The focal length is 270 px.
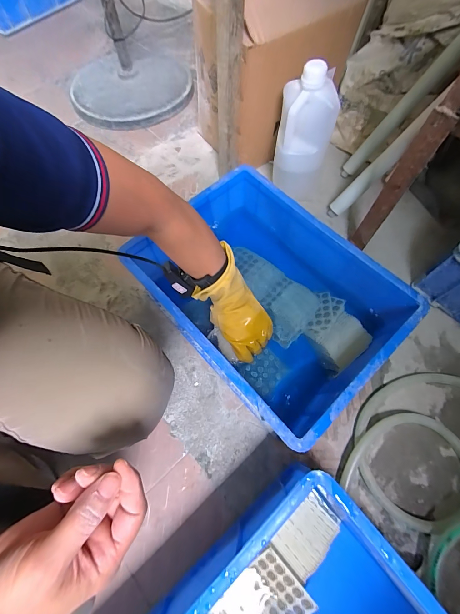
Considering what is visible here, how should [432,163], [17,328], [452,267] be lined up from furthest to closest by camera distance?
[432,163], [452,267], [17,328]

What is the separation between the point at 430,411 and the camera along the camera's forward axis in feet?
1.830

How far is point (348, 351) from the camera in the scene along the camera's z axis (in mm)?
536

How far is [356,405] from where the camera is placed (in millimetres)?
564

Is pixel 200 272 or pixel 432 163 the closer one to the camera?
pixel 200 272

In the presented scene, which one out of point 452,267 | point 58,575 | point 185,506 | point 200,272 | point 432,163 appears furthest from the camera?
point 432,163

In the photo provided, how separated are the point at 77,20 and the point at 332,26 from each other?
149.0 cm

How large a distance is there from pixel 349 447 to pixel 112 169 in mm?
605

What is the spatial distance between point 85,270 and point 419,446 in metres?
0.857

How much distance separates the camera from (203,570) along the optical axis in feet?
1.447

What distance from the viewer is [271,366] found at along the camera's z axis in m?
0.562

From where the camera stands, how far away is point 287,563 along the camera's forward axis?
415 mm

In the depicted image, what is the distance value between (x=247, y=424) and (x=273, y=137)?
74.7 centimetres

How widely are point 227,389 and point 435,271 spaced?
52.1 cm

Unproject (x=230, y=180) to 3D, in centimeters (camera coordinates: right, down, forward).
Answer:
(0.2, -27.9, 59.4)

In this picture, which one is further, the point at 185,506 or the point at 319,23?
the point at 319,23

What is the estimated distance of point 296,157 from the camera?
0.638 m

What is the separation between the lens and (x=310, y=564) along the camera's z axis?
42.4 cm

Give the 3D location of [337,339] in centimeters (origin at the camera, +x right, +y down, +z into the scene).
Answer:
(22.0, 6.6, 55.6)

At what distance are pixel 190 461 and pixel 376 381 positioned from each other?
423 millimetres

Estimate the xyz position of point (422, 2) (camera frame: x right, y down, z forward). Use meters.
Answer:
(0.421, -0.669, 0.592)

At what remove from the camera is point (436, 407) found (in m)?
0.561

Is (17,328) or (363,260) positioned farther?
(363,260)
